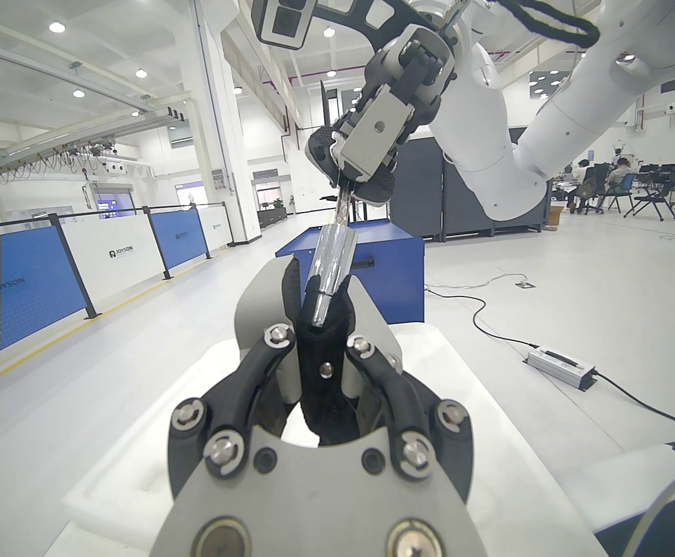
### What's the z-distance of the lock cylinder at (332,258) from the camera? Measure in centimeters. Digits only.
12.7

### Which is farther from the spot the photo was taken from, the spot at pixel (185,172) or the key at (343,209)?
spot at pixel (185,172)

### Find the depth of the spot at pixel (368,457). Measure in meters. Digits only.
0.059

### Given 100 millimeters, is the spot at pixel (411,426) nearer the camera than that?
yes

